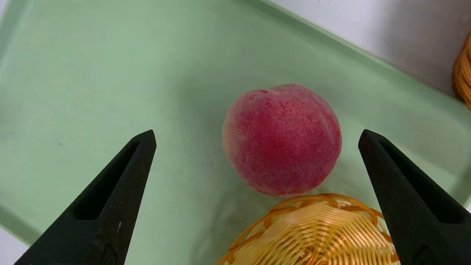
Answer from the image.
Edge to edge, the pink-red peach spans 2.6 inches.
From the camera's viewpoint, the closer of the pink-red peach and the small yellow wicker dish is the pink-red peach.
